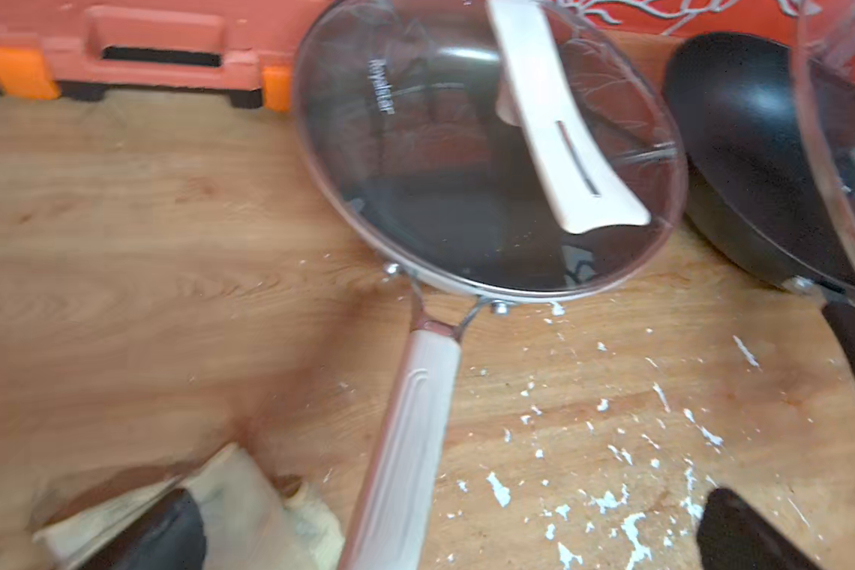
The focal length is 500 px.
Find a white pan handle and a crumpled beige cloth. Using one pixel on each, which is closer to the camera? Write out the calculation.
White pan handle: pixel (406, 438), depth: about 22.8 cm
Crumpled beige cloth: pixel (256, 540), depth: about 26.8 cm
Comparison: 22.8 < 26.8
Answer: white pan handle
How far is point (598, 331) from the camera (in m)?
0.409
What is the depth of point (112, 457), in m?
0.287
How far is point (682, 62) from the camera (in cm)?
52.8
